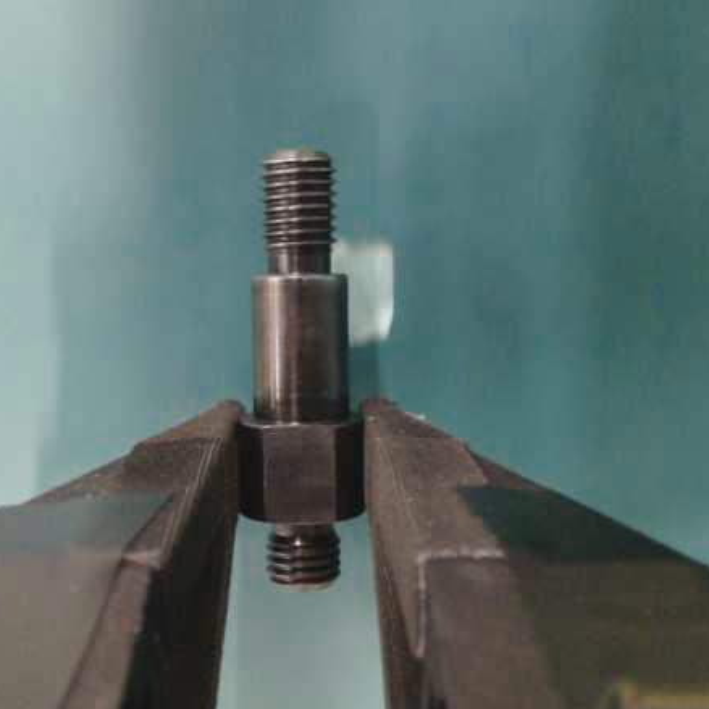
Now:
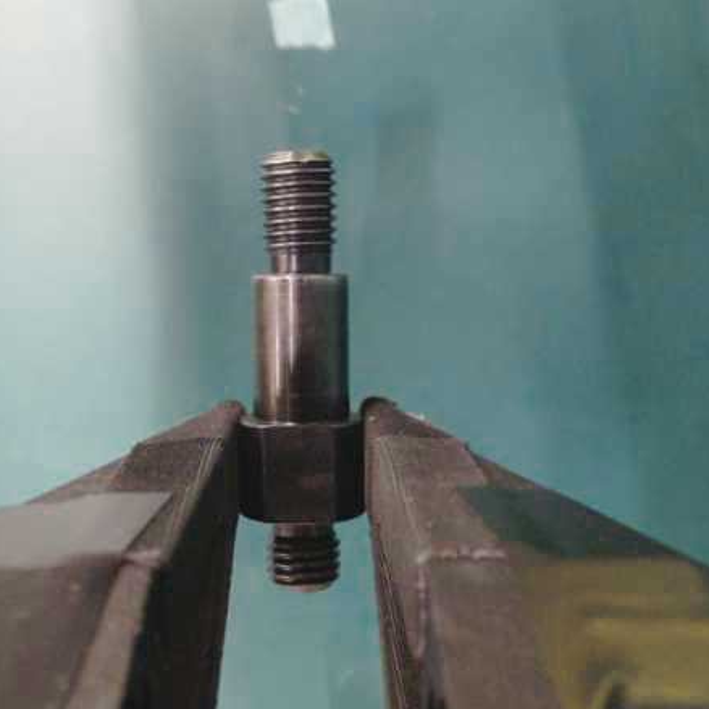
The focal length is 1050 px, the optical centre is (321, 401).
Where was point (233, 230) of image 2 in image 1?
[226, 20]
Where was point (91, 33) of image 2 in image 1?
out of view
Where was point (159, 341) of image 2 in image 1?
[124, 151]
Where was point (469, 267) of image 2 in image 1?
[504, 110]
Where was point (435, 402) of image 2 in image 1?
[441, 268]
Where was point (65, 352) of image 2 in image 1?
[7, 149]
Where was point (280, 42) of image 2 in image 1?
out of view
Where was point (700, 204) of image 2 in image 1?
out of view
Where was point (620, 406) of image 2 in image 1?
[645, 298]
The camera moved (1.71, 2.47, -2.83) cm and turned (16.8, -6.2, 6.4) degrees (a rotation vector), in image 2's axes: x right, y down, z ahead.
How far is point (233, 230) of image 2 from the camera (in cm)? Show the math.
In image 1: (226, 20)
Lens distortion: small
Corrected for the turn = (226, 20) rotated by (-16.8, 6.2, -6.4) degrees = (320, 350)
Parallax in y = 350 - 230 = 120 px
Pixels from centre = 350 - 401 = -51 px
Depth = (focal length * move down - pixels from centre * move ahead) / parallax = (1050 * 2.47 - (-51) * (-2.83)) / 120 = (2593.5 - 144.33) / 120 = 2449.17 / 120 = 20.4 cm
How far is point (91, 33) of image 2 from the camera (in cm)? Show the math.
In image 1: out of view, so can't triangulate
Estimated depth ~ 21.4 cm
